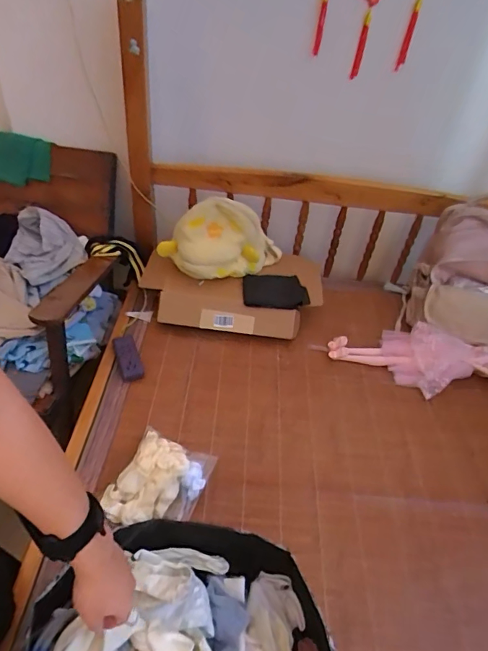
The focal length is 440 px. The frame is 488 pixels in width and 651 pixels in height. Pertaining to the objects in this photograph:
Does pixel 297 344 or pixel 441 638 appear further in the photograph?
pixel 297 344

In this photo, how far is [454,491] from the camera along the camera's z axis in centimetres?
85.4

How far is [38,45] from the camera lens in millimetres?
1077

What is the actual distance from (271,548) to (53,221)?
107.1 cm

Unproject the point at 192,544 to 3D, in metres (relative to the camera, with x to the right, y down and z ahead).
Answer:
(-0.076, 0.324, 0.645)

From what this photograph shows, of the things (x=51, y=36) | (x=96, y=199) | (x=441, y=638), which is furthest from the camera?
(x=96, y=199)

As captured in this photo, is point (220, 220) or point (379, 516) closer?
point (379, 516)

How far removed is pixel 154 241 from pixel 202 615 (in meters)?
0.946

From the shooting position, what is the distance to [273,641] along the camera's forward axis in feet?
1.938

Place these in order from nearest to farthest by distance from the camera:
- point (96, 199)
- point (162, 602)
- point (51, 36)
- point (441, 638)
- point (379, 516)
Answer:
point (162, 602), point (441, 638), point (379, 516), point (51, 36), point (96, 199)

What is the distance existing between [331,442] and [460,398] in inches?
14.28

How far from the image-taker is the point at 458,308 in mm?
1157

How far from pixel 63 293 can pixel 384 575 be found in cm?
86.4

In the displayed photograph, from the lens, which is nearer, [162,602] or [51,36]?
[162,602]

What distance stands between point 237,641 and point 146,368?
1.988 feet

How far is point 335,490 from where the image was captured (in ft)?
2.805

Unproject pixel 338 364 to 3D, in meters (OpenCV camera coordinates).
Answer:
(0.242, 0.099, 1.119)

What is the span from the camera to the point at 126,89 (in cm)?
105.1

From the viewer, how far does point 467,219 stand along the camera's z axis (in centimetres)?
107.4

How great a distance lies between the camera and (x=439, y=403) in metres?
1.039

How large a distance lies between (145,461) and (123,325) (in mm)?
468

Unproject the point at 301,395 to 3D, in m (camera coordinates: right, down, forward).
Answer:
(0.134, 0.165, 1.020)

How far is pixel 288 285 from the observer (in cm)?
119.1
